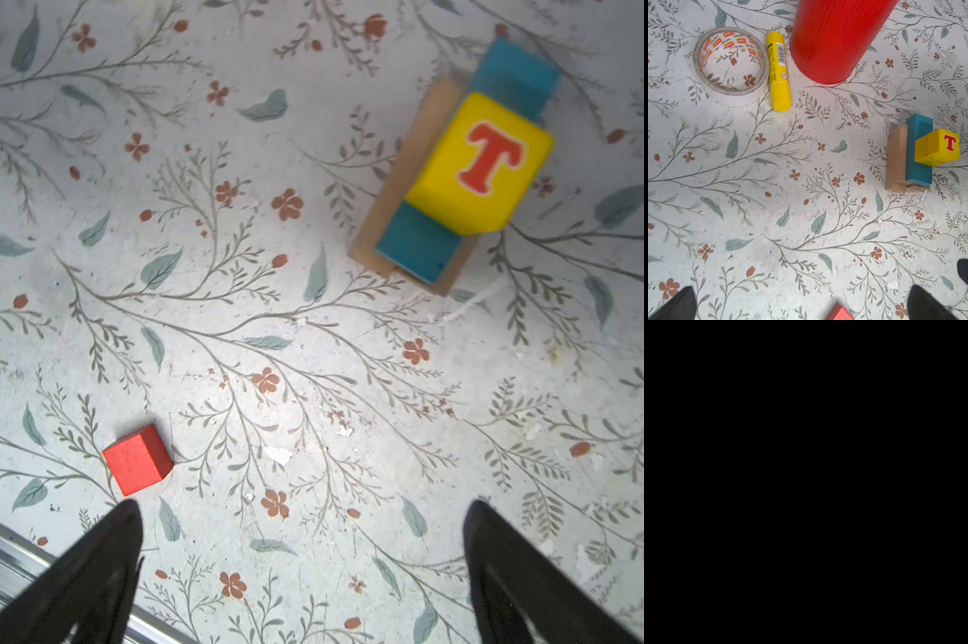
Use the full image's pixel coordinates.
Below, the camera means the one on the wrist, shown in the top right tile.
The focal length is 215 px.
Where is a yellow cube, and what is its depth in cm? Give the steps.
Pixel: (940, 146)
Edges: (937, 129), (937, 165)
Size in the image = 165 - 129 = 36 px
Physical size: about 4.3 cm
Distance from the camera = focal length * physical size / size in the image = 215 * 4.3 / 36 = 25.7 cm
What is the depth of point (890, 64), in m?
0.361
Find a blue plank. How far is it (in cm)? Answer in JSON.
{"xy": [919, 175], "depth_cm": 27.7}
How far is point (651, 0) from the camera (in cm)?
28.1
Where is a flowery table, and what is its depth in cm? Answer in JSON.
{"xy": [727, 200], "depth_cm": 25.5}
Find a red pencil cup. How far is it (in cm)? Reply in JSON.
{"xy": [833, 35], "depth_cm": 24.5}
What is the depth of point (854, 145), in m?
0.313
